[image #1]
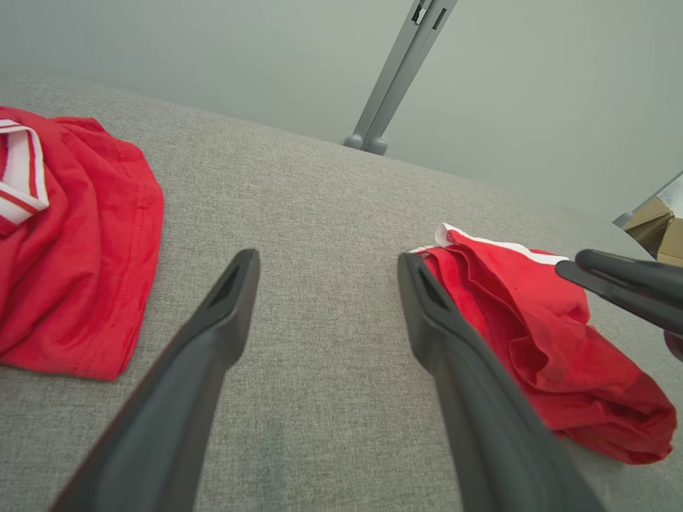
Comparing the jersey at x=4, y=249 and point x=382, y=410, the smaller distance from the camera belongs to the jersey at x=4, y=249.
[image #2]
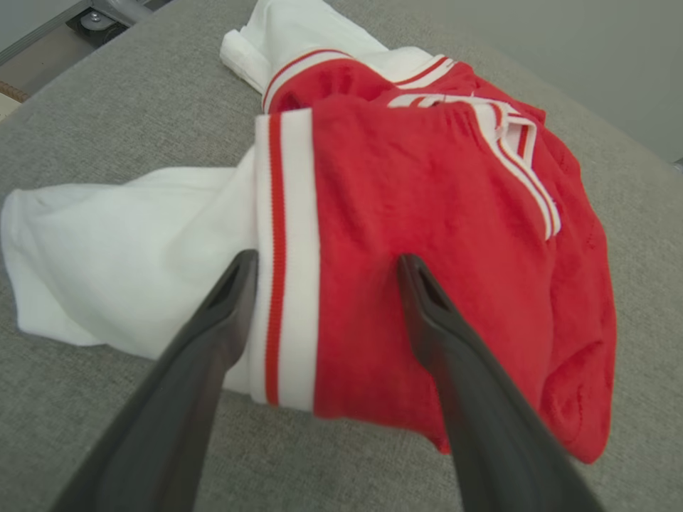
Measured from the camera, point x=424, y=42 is 24.6 centimetres away.
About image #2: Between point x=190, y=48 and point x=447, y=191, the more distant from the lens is point x=190, y=48.
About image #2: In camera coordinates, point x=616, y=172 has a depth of 24.5 centimetres.
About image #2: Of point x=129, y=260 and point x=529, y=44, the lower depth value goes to point x=129, y=260.
